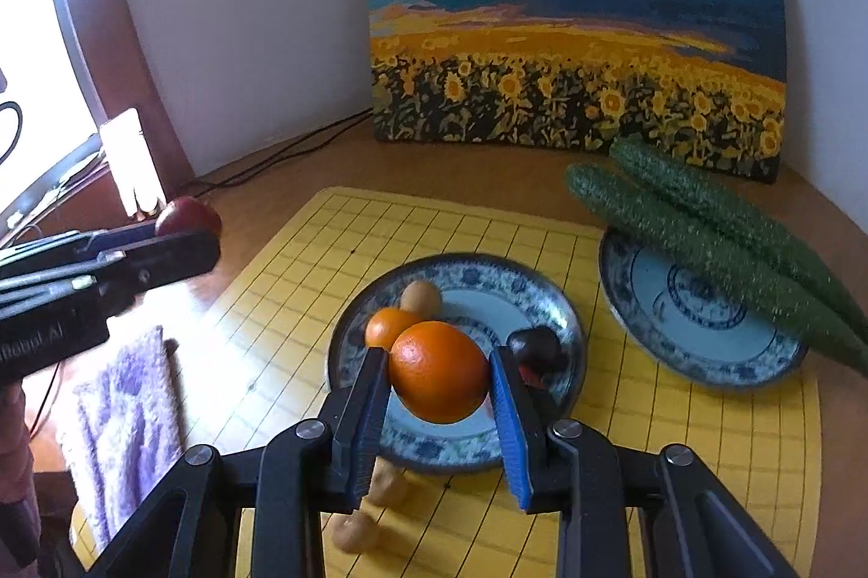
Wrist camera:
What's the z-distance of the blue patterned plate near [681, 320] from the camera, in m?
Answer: approx. 0.207 metres
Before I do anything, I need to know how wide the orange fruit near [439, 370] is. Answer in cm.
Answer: approx. 3.2 centimetres
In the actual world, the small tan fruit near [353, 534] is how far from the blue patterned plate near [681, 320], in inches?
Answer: approx. 8.8 inches
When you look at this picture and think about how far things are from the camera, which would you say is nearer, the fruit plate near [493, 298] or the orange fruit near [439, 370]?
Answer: the orange fruit
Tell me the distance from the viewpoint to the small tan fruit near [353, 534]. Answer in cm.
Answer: approx. 13.2 centimetres
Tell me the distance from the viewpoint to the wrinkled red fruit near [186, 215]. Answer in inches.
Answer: approx. 5.2 inches
